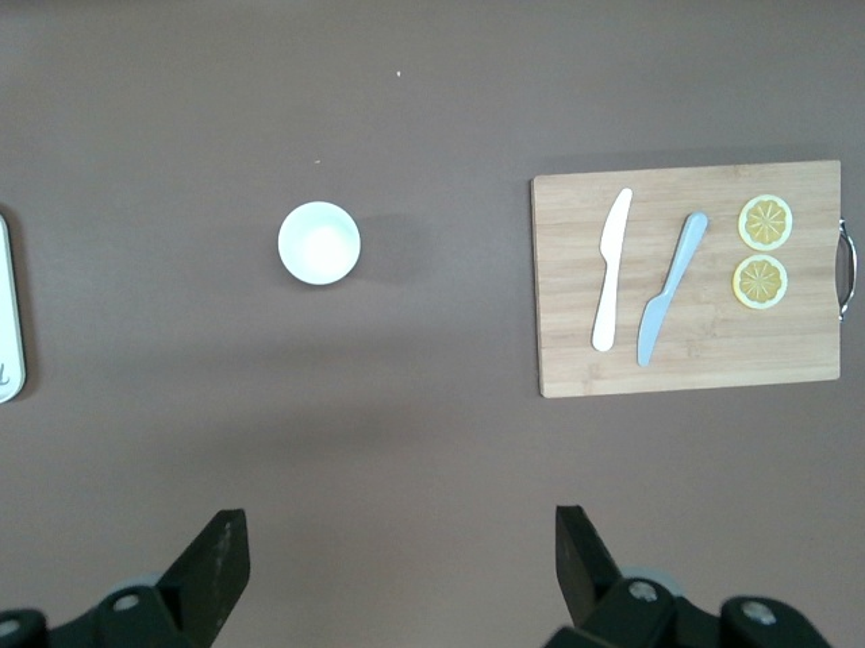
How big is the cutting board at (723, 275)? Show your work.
Real span ≈ 32.1 cm
Edges: (536, 287), (834, 269)
Span in pixels = √((834 − 536)² + (287 − 269)²) = 299 px
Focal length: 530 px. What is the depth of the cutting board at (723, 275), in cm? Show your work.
Distance = focal length × real span ÷ span in pixels = 530 × 32.1 ÷ 299 = 56.9 cm
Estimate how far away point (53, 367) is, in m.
0.572
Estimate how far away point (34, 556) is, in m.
0.586
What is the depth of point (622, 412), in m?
0.579
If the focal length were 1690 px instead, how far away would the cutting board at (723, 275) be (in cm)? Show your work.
Distance = focal length × real span ÷ span in pixels = 1690 × 32.1 ÷ 299 = 181.4 cm
